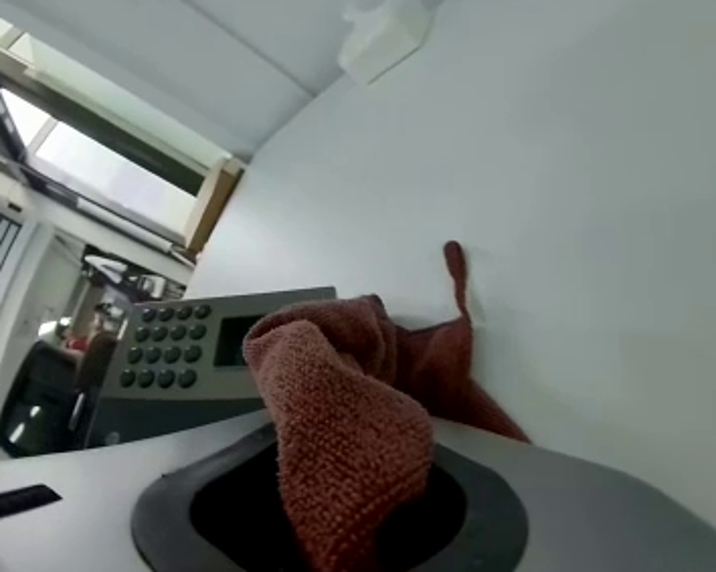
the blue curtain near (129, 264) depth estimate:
no blue curtain visible
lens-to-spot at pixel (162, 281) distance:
308.4cm
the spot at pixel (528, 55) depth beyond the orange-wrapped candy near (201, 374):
not visible
